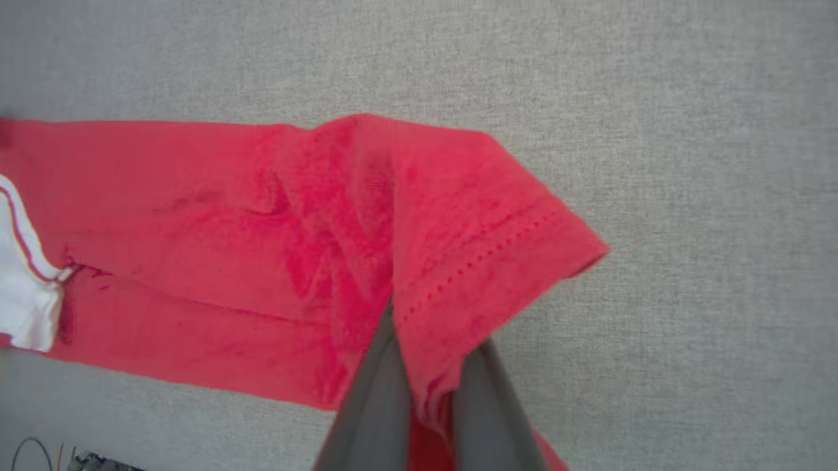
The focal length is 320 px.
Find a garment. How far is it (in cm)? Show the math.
Location: (262, 216)
Edges: (263, 396), (315, 128)
Span in pixels = √((315 − 263)² + (396 − 128)²) = 273 px
Physical span ≈ 14.2 cm
Distance = focal length × physical span ÷ span in pixels = 320 × 14.2 ÷ 273 = 16.6 cm
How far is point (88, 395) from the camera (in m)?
0.210
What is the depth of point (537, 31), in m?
0.142
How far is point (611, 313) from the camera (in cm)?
13.4
